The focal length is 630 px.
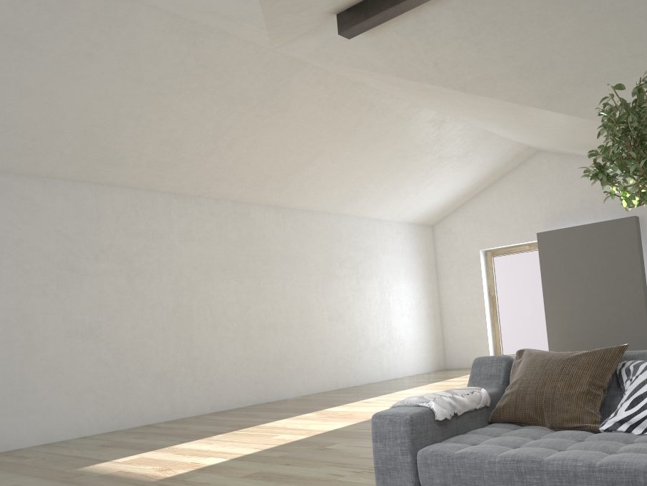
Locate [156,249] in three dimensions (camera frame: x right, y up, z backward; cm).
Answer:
(-200, -8, -783)

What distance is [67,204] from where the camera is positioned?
23.5 ft

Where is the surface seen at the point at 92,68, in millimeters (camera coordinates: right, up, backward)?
(-2033, 1535, -5891)

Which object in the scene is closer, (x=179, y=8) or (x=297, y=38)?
(x=179, y=8)

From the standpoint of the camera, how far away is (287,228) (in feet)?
30.9

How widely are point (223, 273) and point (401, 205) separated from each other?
146 inches

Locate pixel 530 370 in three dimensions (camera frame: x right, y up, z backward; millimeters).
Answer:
(903, -553, -2666)

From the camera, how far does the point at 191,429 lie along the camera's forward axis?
6.60 meters

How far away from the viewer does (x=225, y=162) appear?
789cm

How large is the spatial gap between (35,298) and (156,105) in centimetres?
234

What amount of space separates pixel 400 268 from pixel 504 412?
28.3ft

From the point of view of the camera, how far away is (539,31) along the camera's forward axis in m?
5.46

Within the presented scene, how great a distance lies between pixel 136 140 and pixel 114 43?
1.41 meters

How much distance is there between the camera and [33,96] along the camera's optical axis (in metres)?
5.97

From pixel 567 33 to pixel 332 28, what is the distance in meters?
2.09

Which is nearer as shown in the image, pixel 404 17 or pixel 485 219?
pixel 404 17

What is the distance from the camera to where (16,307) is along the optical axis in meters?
6.59

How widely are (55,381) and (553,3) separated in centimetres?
597

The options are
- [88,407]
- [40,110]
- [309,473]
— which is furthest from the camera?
[88,407]

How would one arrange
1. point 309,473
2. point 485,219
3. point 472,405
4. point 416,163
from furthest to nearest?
point 485,219 > point 416,163 > point 309,473 > point 472,405

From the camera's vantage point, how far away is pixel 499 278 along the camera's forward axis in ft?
37.2

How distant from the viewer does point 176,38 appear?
589 cm

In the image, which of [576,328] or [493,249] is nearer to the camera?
[576,328]
